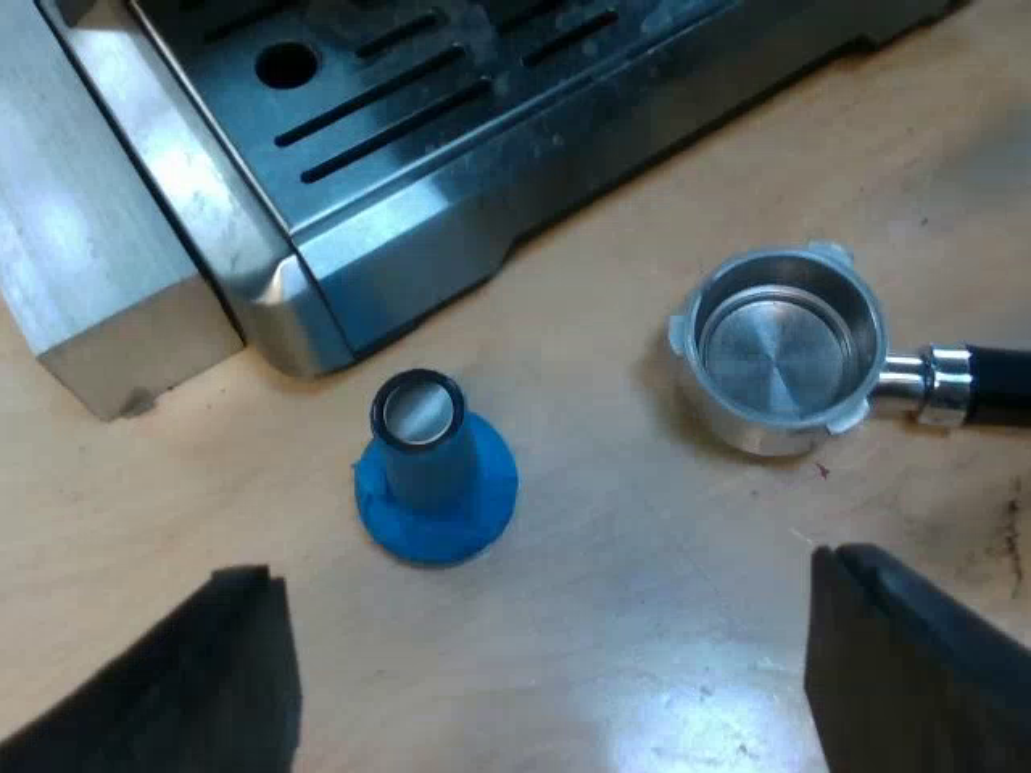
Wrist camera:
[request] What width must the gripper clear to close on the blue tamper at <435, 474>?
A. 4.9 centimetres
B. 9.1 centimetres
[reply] A. 4.9 centimetres
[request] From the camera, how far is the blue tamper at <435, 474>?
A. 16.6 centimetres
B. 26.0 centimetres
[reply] B. 26.0 centimetres
